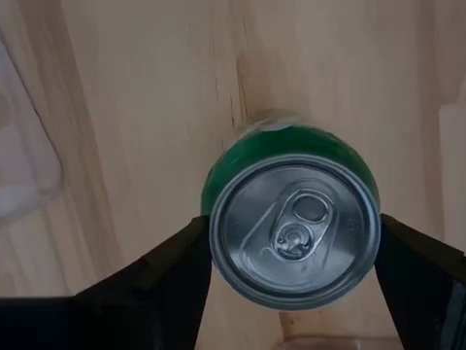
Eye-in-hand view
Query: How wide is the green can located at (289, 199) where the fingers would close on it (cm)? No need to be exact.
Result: A grasp on the green can located at (289, 199) requires a jaw opening of about 5 cm.
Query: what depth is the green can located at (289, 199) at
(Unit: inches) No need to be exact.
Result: The camera is separated from the green can located at (289, 199) by 4 in.
